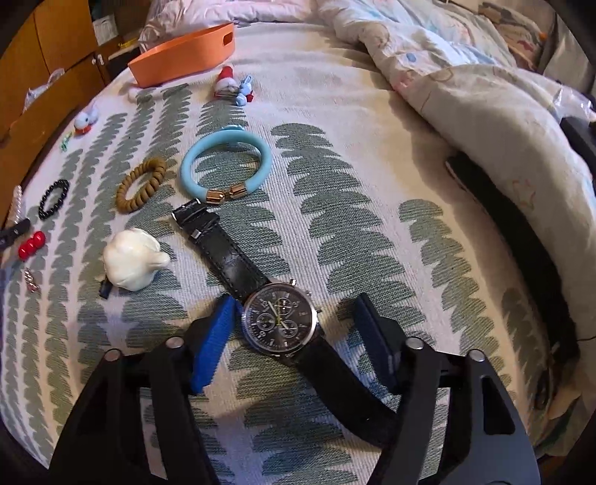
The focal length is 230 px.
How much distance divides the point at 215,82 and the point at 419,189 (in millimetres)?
267

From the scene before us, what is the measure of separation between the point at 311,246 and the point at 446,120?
0.665 ft

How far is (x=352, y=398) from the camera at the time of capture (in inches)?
2.96

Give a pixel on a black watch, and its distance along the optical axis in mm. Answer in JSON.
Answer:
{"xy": [281, 321], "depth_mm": 109}

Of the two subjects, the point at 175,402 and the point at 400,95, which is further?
the point at 400,95

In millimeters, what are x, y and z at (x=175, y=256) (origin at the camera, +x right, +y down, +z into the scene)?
(-69, 9, 121)

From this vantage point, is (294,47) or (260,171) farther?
(294,47)

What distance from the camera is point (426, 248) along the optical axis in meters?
0.13

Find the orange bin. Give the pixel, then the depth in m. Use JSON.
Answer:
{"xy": [186, 56], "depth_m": 0.252}

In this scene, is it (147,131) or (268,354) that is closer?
(268,354)

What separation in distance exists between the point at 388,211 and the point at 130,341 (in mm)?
184

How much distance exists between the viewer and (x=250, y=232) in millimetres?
132

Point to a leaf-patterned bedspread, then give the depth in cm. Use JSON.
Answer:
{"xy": [335, 157], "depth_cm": 16.8}

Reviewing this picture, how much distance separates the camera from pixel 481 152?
15.4 cm

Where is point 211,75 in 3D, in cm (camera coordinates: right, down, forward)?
(-11.3, -22.5, 24.4)

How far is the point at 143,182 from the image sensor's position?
162 mm

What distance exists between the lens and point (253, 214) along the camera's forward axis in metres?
0.14

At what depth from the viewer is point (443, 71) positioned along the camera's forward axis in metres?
0.17

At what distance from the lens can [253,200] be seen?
0.14 m

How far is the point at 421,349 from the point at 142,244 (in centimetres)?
13.0
